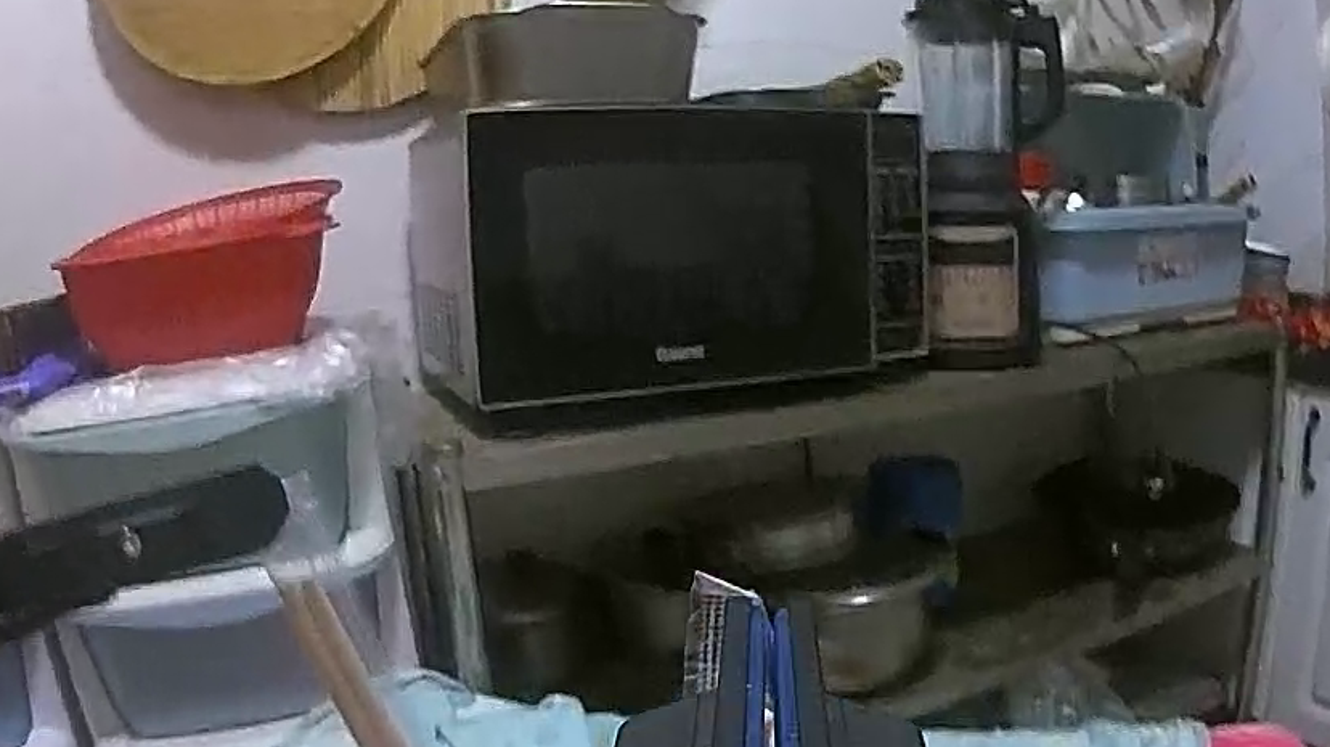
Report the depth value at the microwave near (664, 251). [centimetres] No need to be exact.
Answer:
87
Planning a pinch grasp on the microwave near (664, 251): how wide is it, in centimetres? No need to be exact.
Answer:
26
